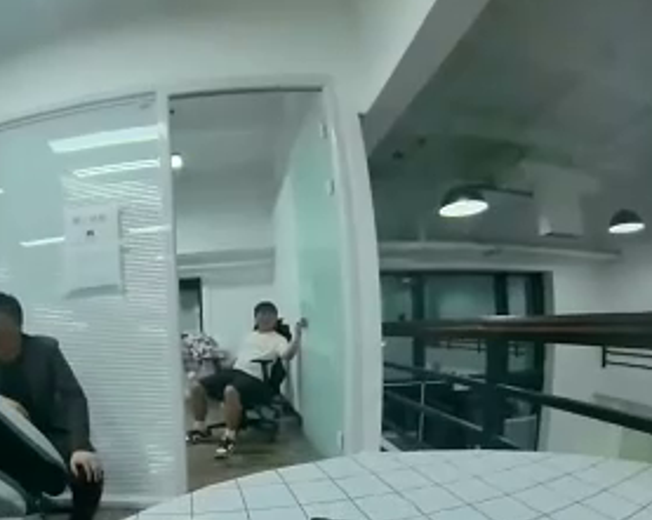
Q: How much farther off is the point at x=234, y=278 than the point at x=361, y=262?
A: approx. 7 ft
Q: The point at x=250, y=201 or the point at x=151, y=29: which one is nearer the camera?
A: the point at x=151, y=29
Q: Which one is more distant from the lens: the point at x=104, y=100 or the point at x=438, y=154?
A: the point at x=438, y=154
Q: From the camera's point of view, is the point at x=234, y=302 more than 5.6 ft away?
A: yes
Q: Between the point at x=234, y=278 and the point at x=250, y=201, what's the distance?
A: approx. 3 ft
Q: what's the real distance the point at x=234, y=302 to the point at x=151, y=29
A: approx. 9 ft
